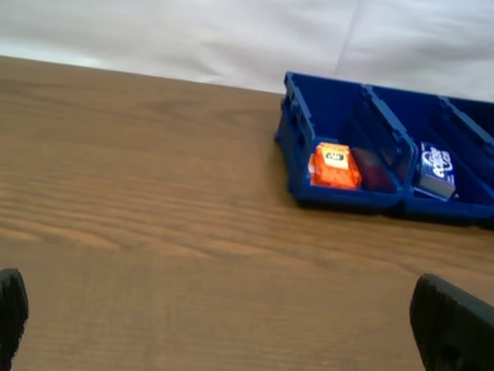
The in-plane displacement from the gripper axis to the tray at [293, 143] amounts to 8 cm right and 11 cm down.
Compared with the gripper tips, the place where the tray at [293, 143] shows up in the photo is higher.
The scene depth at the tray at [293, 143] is 44 cm.
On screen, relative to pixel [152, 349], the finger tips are higher.
